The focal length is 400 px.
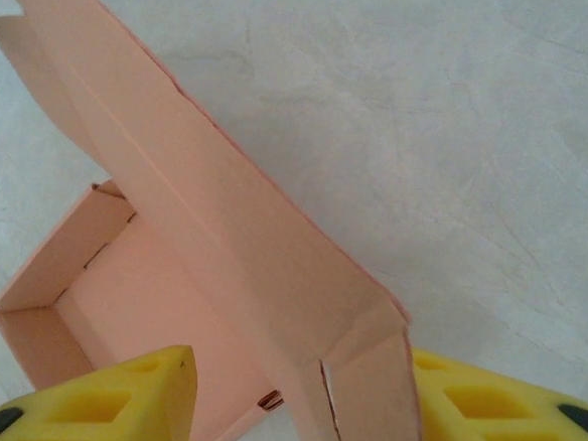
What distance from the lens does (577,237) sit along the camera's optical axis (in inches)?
7.32

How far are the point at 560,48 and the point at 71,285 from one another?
31.4 cm

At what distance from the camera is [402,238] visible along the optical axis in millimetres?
207

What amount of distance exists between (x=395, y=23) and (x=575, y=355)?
0.19m

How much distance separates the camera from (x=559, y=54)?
0.20 meters

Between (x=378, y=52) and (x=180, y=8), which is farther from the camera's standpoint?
(x=180, y=8)

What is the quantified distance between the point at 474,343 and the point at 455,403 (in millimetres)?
137

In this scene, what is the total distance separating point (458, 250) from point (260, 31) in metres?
0.17

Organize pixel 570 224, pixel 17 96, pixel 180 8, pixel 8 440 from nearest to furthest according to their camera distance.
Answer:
pixel 8 440 → pixel 570 224 → pixel 180 8 → pixel 17 96

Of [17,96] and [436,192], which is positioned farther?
[17,96]

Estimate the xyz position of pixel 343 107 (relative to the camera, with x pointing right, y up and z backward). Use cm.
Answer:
(2.8, 6.4, -22.3)

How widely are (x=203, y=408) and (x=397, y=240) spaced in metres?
0.14

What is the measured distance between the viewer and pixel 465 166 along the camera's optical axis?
0.20 metres

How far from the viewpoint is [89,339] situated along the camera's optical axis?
0.25 meters

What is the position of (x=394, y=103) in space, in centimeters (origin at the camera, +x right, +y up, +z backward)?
(5.4, 6.4, -21.5)

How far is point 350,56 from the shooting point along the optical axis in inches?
8.85

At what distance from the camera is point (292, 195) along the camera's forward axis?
22.6 centimetres

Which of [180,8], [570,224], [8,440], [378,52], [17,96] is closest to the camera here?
[8,440]

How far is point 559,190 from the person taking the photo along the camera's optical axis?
19.0 centimetres

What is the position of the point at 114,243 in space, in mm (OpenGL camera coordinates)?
(-117, -15, -254)

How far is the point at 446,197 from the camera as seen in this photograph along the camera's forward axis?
203 millimetres

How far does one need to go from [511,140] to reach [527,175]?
0.02m

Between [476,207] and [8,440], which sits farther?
[476,207]
